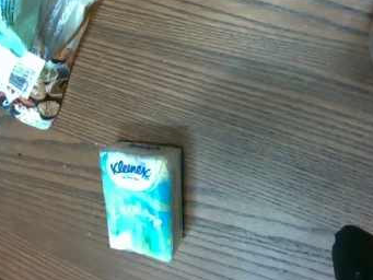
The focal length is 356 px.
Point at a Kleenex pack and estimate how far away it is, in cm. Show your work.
Location: (140, 203)
Opposite edges: (140, 143), (142, 255)
Span in the image = √((142 − 140)² + (255 − 143)²) = 112 px
True span ≈ 7.8 cm
Depth = focal length × true span / span in the image = 356 × 7.8 / 112 = 24.8 cm
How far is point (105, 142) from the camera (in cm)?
26.9
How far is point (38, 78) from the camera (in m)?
0.246
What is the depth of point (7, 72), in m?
0.247
